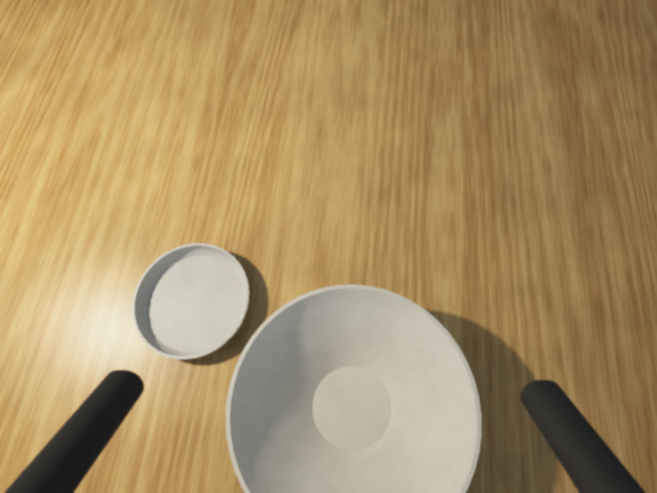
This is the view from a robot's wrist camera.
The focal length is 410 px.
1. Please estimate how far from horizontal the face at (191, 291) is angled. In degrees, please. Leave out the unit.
0
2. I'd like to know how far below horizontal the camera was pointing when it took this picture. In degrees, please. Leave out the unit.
68
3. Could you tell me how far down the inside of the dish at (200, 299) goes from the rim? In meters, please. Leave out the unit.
0.010
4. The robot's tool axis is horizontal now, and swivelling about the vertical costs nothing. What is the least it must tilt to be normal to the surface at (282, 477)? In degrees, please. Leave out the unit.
45
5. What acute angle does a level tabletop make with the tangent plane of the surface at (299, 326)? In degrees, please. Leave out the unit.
46
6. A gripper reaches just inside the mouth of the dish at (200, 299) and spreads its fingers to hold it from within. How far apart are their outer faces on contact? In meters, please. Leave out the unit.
0.082
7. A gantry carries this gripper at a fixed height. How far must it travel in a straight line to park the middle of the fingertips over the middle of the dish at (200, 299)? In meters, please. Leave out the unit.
0.130
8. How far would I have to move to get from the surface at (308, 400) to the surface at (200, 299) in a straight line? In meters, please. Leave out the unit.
0.108
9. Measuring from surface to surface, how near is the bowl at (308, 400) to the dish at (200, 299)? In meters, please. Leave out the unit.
0.035
